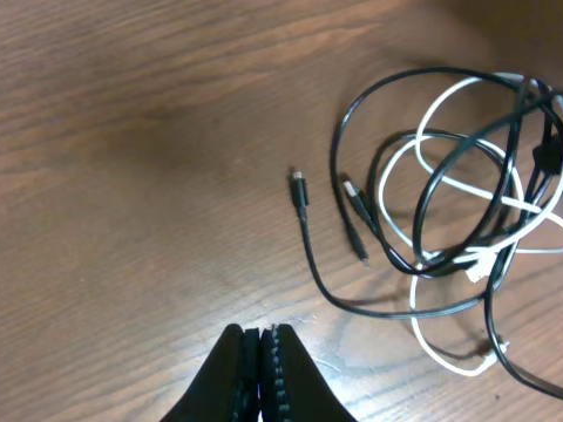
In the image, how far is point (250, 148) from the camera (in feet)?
0.974

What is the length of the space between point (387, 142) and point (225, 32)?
0.158m

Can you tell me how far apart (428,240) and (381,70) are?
145 millimetres

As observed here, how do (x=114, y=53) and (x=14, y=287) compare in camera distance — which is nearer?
(x=14, y=287)

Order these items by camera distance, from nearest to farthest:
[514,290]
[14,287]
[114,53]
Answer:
1. [14,287]
2. [114,53]
3. [514,290]

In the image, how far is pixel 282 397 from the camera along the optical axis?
0.212ft

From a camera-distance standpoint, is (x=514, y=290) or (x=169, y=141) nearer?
(x=169, y=141)

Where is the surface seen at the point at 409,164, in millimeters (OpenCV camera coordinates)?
(103, -38, 315)

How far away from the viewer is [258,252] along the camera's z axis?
0.289m

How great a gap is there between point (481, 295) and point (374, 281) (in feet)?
0.288

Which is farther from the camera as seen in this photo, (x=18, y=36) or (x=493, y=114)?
(x=493, y=114)

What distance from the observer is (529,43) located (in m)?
0.344

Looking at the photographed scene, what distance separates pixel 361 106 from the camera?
1.031ft

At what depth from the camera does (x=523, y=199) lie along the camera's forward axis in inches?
12.73

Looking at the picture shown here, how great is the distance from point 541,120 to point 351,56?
17.4 centimetres

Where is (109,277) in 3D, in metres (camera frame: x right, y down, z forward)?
(-0.126, 0.048, 0.271)

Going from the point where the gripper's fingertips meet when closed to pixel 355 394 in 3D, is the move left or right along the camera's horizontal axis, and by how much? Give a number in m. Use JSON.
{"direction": "right", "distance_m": 0.062}

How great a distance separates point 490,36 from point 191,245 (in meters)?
0.311

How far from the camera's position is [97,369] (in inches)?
10.36

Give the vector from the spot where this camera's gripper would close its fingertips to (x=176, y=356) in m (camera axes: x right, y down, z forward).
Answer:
(-0.070, 0.072, 0.177)

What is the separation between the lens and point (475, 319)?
0.308m

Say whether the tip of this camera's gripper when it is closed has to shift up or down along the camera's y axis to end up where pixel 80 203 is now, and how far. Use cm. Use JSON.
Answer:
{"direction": "up", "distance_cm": 4.0}

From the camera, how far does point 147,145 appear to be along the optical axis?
285 millimetres

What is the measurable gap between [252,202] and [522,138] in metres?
0.236

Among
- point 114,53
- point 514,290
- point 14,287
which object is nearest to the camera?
point 14,287

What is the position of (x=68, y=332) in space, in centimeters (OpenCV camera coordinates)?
(-15.3, 8.7, 26.3)

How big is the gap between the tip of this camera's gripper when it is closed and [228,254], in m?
0.194
